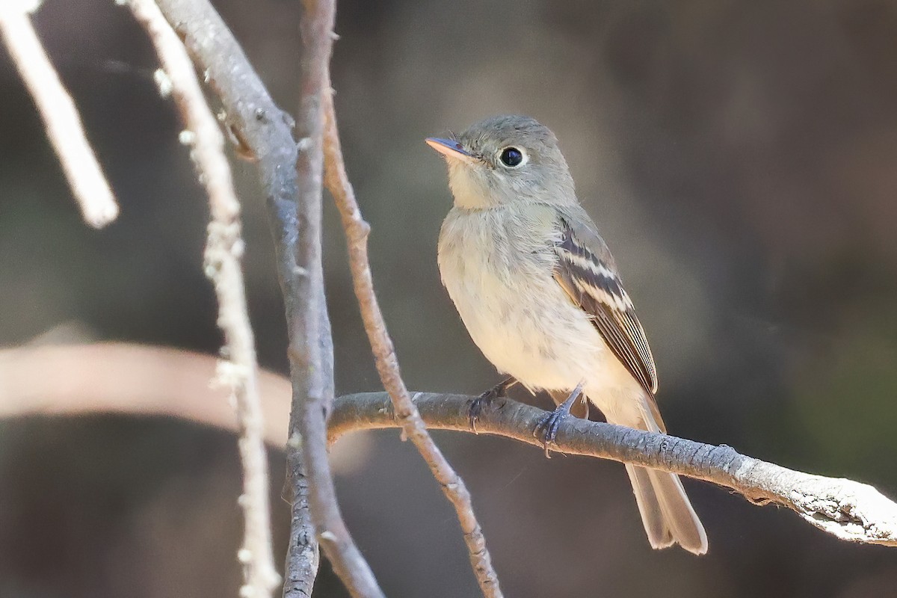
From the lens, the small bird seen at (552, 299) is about 31.6 centimetres away.
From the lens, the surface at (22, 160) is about 31.1 centimetres away.
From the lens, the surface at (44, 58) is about 30.6 centimetres away.
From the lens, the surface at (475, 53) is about 35.3 centimetres away.
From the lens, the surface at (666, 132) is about 35.3 centimetres away.
